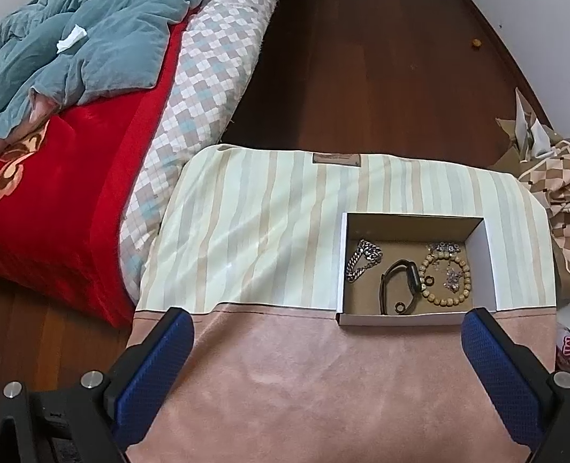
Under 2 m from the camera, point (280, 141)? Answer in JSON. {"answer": true}
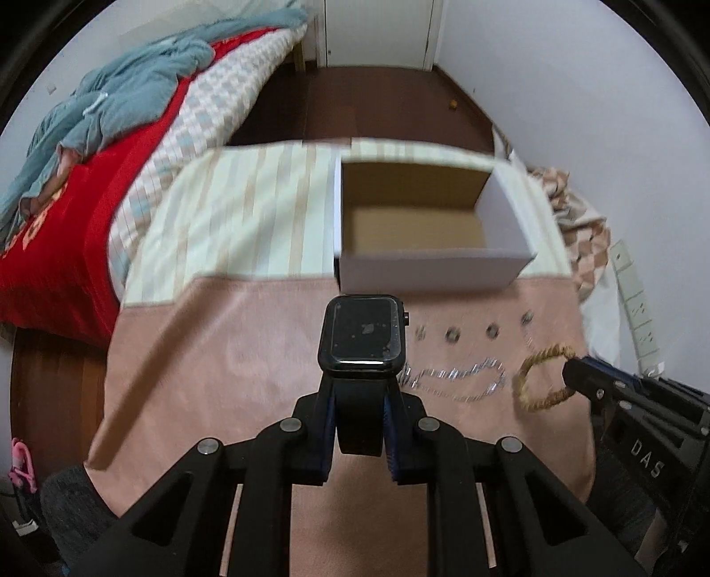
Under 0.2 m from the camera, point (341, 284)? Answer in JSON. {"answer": false}
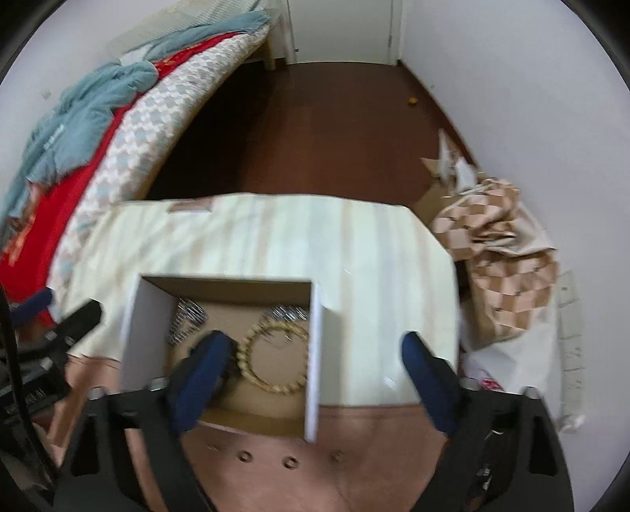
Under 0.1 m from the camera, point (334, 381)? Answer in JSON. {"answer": false}
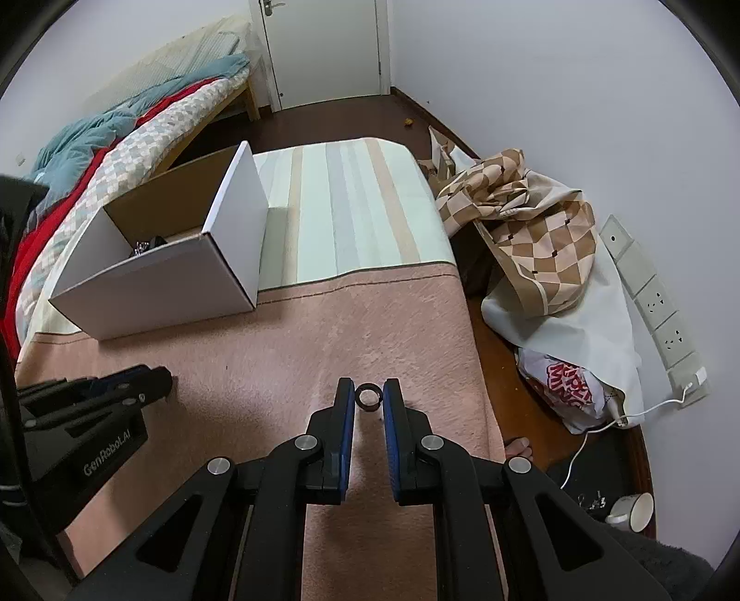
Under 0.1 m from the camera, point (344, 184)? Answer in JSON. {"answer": false}
